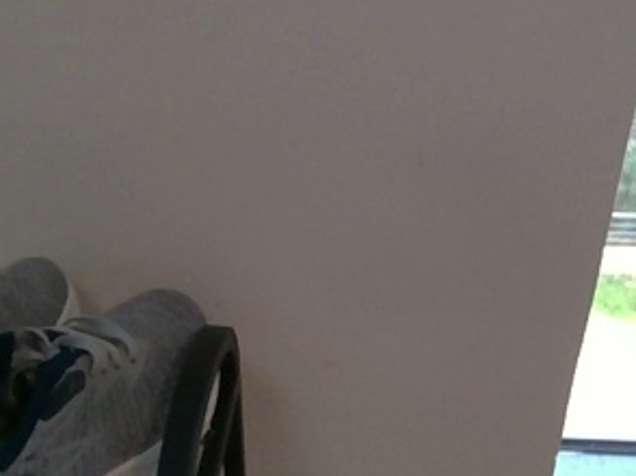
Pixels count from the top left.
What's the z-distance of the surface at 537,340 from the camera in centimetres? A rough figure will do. approximately 61 cm
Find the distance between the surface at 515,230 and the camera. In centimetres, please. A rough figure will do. approximately 57 cm
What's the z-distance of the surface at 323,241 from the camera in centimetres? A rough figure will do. approximately 57 cm
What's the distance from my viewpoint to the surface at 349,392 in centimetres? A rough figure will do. approximately 63 cm
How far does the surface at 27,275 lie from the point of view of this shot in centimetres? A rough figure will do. approximately 56 cm
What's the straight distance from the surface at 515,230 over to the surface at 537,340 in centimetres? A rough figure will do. approximately 9 cm
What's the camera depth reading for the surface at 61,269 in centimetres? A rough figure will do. approximately 58 cm
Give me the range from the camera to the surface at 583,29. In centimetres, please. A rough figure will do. approximately 51 cm
